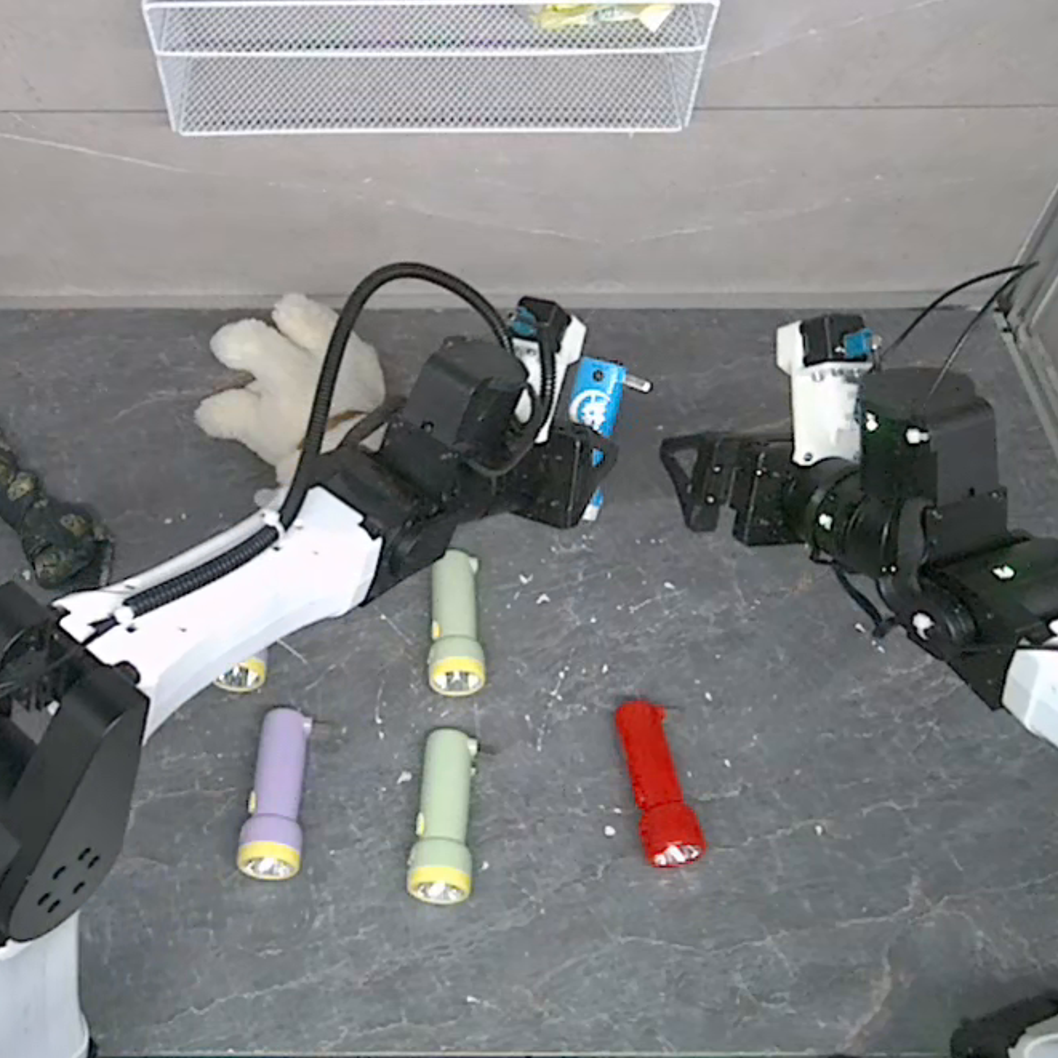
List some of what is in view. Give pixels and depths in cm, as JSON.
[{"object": "red flashlight", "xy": [671, 826], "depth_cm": 85.0}]
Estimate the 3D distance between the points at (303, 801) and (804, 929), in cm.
37.5
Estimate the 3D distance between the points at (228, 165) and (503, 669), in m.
0.553
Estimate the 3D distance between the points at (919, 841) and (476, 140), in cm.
70.2
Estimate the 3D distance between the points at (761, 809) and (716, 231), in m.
0.578
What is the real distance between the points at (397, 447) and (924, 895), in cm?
53.2
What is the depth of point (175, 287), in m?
1.262
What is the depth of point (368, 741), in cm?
92.9
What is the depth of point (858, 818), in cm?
88.8
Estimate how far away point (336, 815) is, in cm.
89.2
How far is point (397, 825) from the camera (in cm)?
88.6
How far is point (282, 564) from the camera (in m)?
0.585
